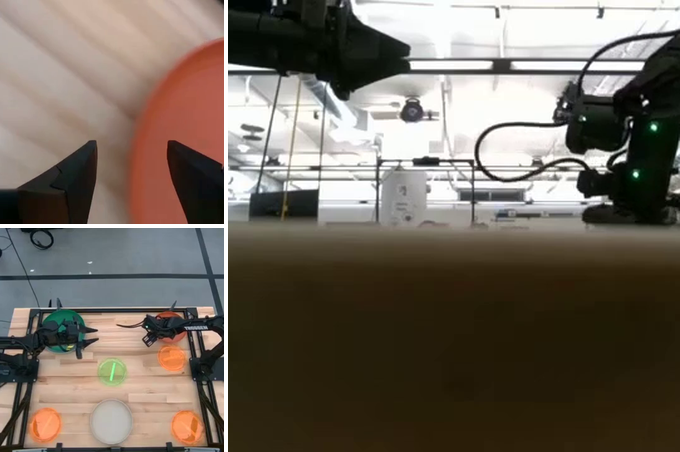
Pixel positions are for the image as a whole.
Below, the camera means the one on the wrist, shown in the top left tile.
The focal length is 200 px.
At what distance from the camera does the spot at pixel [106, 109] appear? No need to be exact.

16 centimeters

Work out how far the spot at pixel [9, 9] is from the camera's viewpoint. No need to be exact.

14 centimeters

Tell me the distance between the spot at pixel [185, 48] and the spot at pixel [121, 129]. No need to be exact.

9 centimeters

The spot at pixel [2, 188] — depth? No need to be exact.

14 centimeters

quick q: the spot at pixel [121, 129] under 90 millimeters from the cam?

no

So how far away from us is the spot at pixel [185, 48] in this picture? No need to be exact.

18 centimeters

